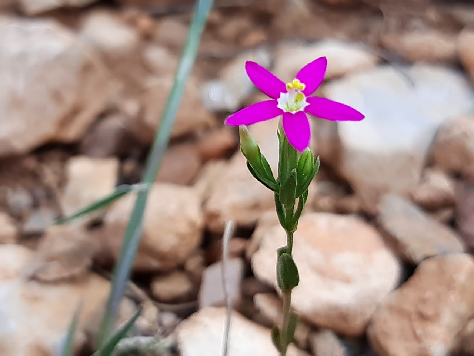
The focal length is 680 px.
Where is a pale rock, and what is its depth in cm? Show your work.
Pixel: (333, 269)
Opposite edges: (263, 238), (387, 293)
Apparent size = sqrt((387 - 263)^2 + (293 - 238)^2) = 136 px
Real size: about 1.8 cm
Distance from the camera = focal length * real size / apparent size = 680 * 1.8 / 136 = 9.0 cm
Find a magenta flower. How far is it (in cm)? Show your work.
Pixel: (292, 102)
Opposite edges: (227, 118), (362, 115)
Apparent size = sqrt((362 - 227)^2 + (118 - 115)^2) = 135 px
Real size: about 1.3 cm
Distance from the camera = focal length * real size / apparent size = 680 * 1.3 / 135 = 6.5 cm
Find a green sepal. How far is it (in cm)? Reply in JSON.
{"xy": [307, 179], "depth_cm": 6.5}
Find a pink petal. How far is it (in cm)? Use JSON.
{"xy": [331, 110], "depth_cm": 6.6}
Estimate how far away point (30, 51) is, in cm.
12.2
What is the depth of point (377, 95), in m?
0.12
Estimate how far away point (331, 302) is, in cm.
8.5
